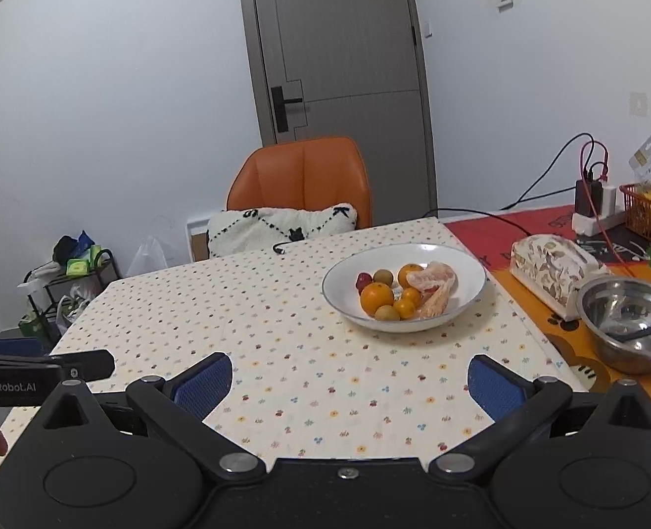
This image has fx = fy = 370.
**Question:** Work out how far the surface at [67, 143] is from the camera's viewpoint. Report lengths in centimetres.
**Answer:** 164.0 centimetres.

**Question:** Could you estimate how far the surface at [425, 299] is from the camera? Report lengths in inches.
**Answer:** 17.4 inches.

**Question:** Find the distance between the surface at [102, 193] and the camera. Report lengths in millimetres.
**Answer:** 1788 millimetres.

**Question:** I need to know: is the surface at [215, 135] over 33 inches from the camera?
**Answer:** Yes.

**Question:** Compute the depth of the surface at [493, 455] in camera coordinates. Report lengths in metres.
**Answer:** 0.056 metres.

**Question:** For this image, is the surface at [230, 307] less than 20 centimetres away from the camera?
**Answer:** No.

